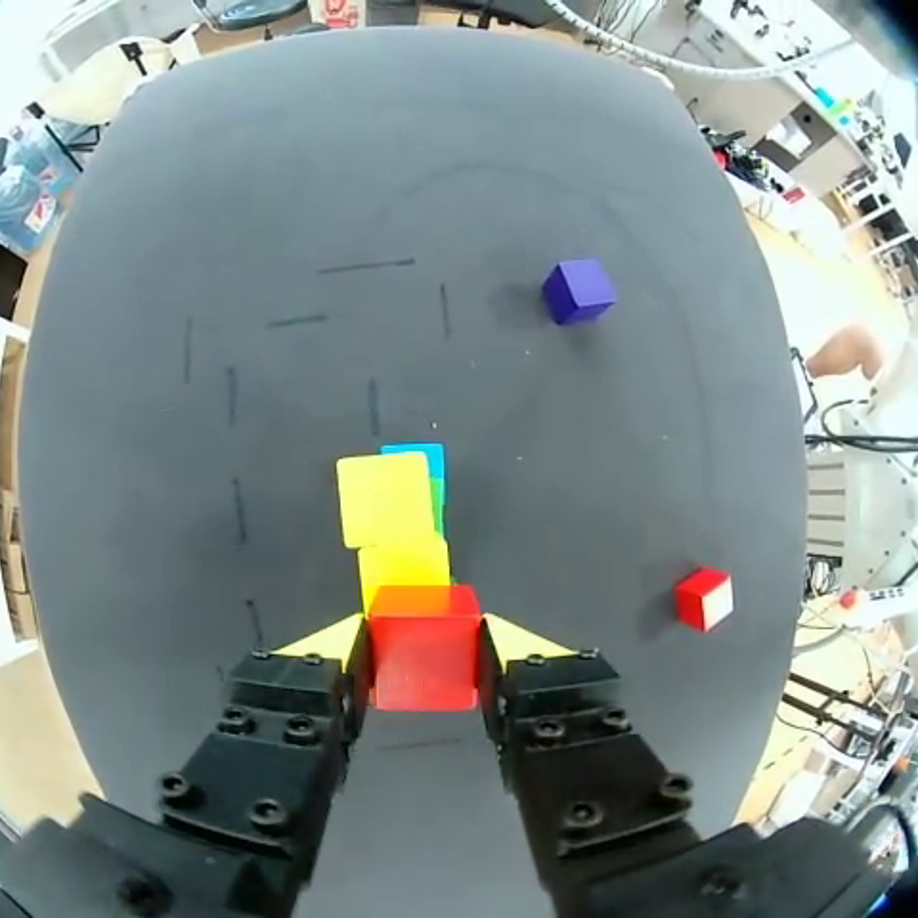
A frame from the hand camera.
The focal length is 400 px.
toward the red cube at (x=702, y=597), the camera-relative depth direction for the yellow cube at (x=385, y=488): farther
The side of the image the red cube at (x=702, y=597) must move toward to reach the yellow cube at (x=385, y=488) is the left.
If the robot picked up the purple cube at (x=580, y=291), it would carry it to the yellow cube at (x=385, y=488) by moving it to the left in the frame.
